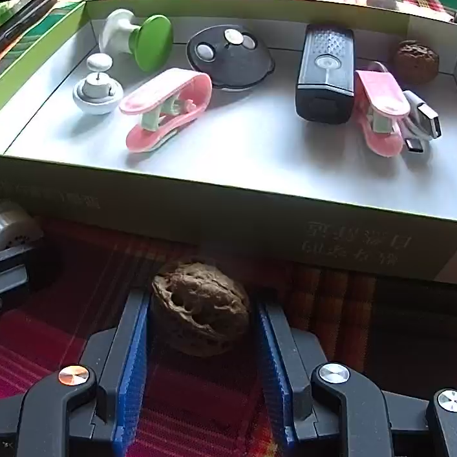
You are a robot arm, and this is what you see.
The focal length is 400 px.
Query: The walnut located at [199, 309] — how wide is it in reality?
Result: Maybe 0.028 m.
